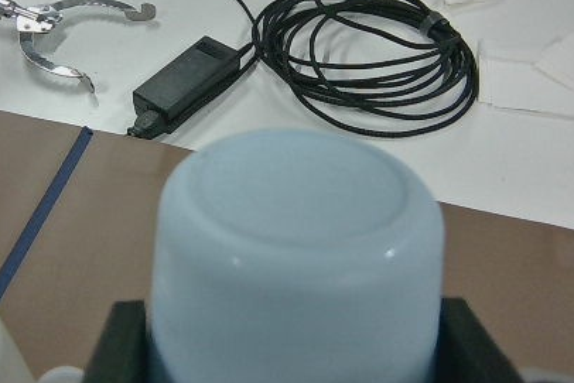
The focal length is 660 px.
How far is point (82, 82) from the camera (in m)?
0.643
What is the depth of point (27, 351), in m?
0.371
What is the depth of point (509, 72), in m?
0.651
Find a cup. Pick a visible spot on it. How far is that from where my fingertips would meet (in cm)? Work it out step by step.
Where the fingertips would meet: at (287, 331), depth ≈ 16.0 cm
Cup: at (294, 310), depth ≈ 11.0 cm
Ahead = object depth − fingertip depth = 11.0 − 16.0 = -5.0 cm
Right of the fingertips ≈ -0.2 cm
Down from the fingertips ≈ -2.1 cm
Straight-line distance = √(ahead² + right² + down²) = √((-5.0)² + (-0.2)² + (-2.1)²) = 5.4 cm
